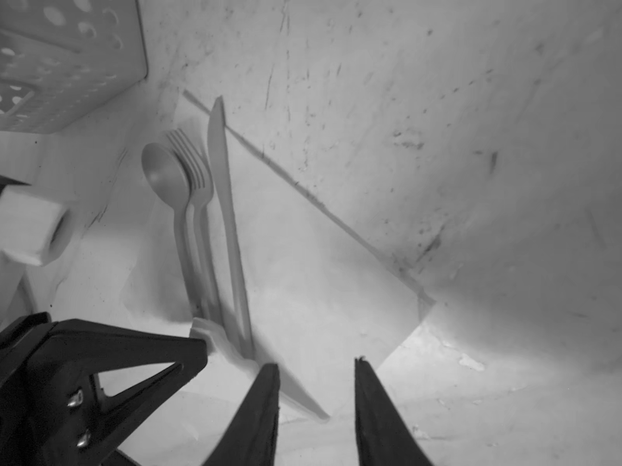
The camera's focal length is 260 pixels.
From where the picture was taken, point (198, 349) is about 16.6 cm away.
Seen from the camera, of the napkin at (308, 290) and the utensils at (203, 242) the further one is the utensils.
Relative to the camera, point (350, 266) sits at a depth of 13.7 cm.
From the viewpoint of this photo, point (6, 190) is 11.0 cm away.
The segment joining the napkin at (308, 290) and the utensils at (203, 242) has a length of 8.4 cm.
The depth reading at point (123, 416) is 14.9 cm.
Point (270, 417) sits 8.1 cm from the camera.
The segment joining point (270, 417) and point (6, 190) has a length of 13.8 cm.
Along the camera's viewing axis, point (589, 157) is 8.9 cm out.
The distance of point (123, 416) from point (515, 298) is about 20.4 cm.
